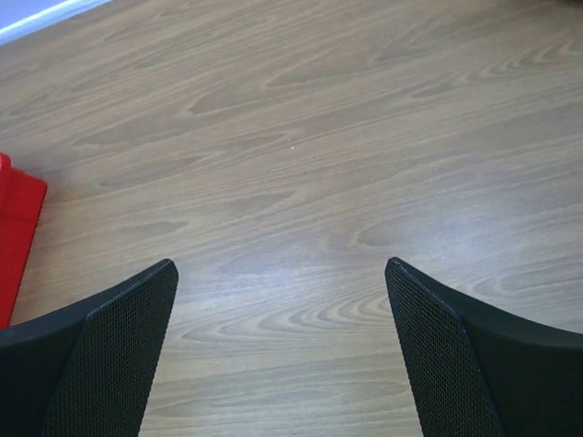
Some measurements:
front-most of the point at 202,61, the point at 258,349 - The point at 258,349
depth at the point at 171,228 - 43.7 cm
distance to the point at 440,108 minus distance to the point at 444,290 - 27.1 cm
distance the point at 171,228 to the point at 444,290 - 38.2 cm
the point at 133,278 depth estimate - 12.4 cm
